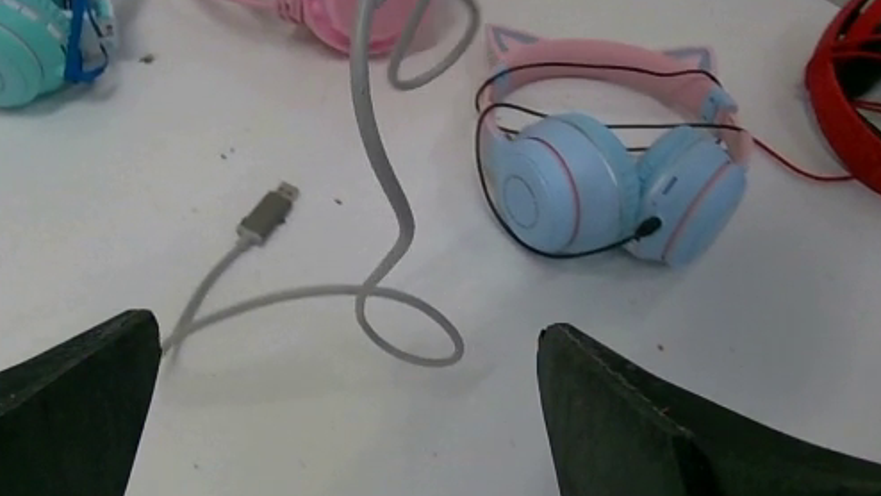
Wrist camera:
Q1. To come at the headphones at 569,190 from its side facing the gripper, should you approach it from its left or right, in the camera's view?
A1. Left

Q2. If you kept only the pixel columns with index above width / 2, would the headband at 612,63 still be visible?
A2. Yes

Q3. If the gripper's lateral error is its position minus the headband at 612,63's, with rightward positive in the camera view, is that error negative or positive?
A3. Negative

